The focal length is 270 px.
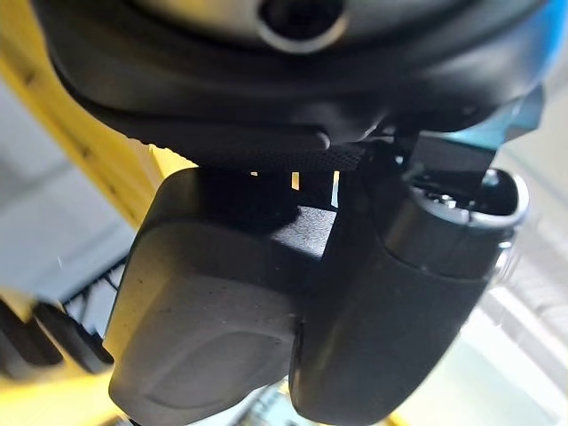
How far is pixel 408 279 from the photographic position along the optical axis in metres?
0.066

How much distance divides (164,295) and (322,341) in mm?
61

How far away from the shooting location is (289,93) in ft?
0.188

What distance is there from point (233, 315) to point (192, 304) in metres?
0.016

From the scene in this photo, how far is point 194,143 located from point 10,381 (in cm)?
67.4

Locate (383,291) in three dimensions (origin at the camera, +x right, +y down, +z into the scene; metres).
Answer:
(0.022, 0.017, 0.069)

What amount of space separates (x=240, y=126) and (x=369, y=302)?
55 millimetres

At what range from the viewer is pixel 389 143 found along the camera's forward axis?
0.216 ft

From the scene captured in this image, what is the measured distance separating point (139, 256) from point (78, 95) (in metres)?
0.058

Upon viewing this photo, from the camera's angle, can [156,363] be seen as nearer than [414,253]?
No

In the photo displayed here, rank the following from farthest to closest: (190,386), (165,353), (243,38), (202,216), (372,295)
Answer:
1. (190,386)
2. (165,353)
3. (202,216)
4. (372,295)
5. (243,38)

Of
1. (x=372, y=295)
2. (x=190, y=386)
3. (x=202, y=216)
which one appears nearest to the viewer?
(x=372, y=295)

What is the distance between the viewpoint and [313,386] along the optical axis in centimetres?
9.6

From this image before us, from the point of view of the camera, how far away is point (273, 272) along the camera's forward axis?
0.313 ft

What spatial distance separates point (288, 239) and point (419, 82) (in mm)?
63

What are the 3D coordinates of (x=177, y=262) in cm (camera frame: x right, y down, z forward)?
(-4.2, 1.3, 9.4)

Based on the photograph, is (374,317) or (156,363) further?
(156,363)

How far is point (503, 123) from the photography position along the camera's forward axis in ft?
0.177

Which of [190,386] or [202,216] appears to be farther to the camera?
[190,386]

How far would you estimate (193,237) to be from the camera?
9.0 cm

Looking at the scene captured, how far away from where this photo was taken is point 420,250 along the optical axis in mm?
62

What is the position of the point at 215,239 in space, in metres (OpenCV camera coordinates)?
(-0.028, 0.005, 0.090)

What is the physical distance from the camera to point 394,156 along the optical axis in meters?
0.063
